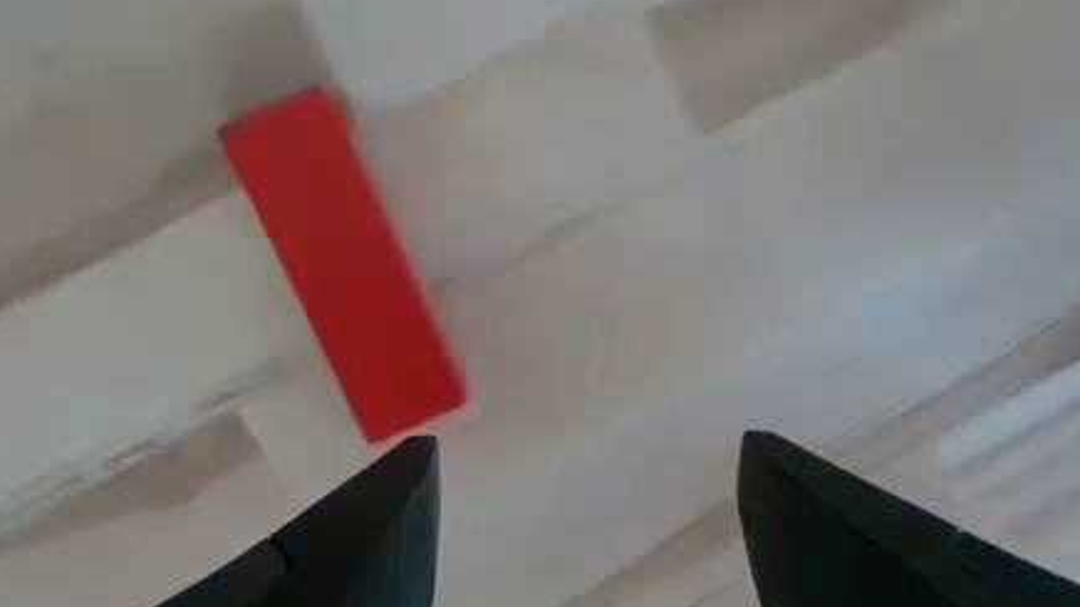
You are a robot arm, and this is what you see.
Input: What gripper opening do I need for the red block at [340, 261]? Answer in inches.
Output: 1.0 in
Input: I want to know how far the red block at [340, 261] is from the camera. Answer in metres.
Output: 0.173 m
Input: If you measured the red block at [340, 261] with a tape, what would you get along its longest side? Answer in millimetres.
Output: 75 mm
